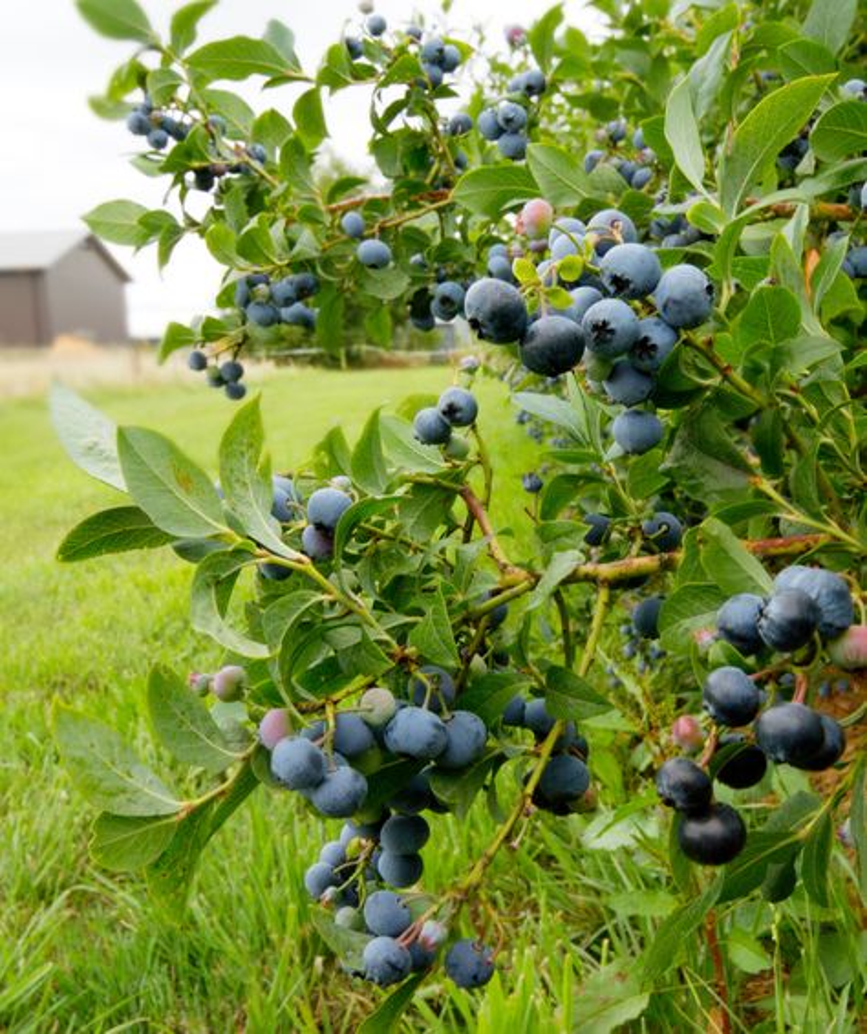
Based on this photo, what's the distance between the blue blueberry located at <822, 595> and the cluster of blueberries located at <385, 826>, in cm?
I get 14.4 cm.

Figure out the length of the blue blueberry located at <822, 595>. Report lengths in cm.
Roughly 2.0 cm at its longest.

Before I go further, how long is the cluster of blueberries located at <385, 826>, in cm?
Estimated 7.8 cm.

